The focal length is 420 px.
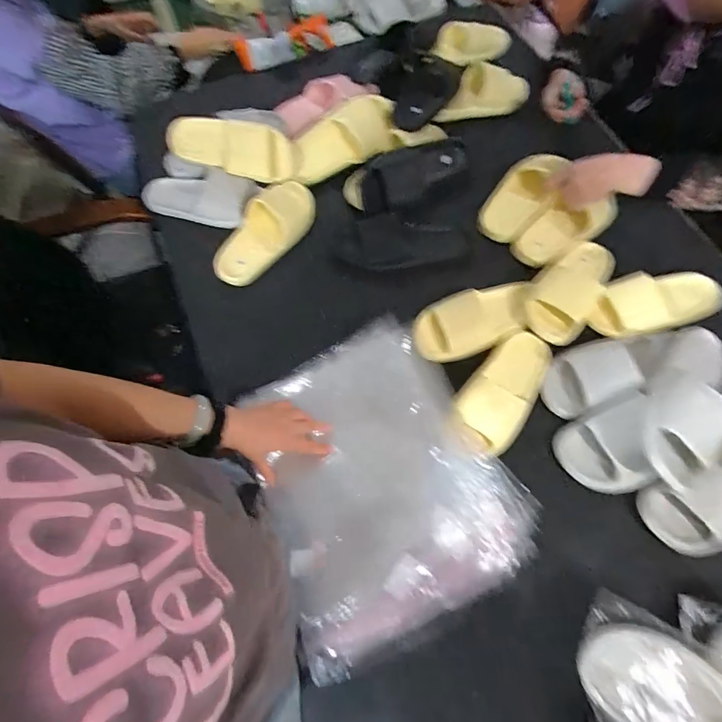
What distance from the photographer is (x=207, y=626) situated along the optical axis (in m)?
0.299

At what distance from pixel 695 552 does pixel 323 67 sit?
50.08 inches

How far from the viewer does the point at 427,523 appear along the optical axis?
61.2cm

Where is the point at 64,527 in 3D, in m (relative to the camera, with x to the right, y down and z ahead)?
(-0.165, 0.093, 0.235)

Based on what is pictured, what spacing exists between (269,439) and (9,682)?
1.478ft

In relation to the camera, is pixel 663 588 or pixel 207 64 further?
pixel 207 64

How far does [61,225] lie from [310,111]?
0.727m

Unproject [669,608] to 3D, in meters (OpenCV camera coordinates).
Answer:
(0.411, 0.331, 0.563)

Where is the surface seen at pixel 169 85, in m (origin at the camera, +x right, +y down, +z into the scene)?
(-0.477, -0.687, 1.052)

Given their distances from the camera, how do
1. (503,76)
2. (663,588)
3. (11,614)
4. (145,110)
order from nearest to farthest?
(11,614), (663,588), (503,76), (145,110)

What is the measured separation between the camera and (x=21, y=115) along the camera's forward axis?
3.545 feet

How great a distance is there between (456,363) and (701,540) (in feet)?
1.406

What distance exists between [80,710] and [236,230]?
79.4cm

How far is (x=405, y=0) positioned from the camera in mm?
1247

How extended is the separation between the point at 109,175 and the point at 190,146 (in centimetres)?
56.9

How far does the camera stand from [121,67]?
3.235ft

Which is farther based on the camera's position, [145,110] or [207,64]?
[207,64]

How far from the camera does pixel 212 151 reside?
892 millimetres

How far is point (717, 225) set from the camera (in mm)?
1092

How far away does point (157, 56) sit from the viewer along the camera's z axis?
101.5 centimetres

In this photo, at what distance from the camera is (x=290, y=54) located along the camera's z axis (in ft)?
3.490

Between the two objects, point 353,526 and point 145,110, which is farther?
point 145,110

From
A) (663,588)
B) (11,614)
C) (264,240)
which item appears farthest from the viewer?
(264,240)
